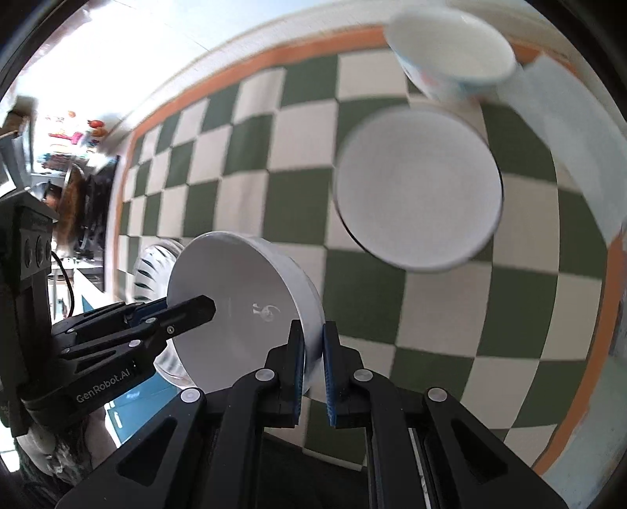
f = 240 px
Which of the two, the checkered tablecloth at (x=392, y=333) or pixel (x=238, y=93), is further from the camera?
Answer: pixel (x=238, y=93)
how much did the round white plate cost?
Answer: i can't tell what the plate cost from a photo.
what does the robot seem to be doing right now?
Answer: it seems to be handling dishes, with a white bowl tipped on its side in its grippers.
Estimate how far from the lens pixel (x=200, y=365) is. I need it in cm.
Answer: 15.7
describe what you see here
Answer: a wide-angle view shows black robot grippers holding a white bowl over a table with a green and cream checkered cover, with a white plate and another bowl nearby.
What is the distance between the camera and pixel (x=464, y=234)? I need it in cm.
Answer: 13.0
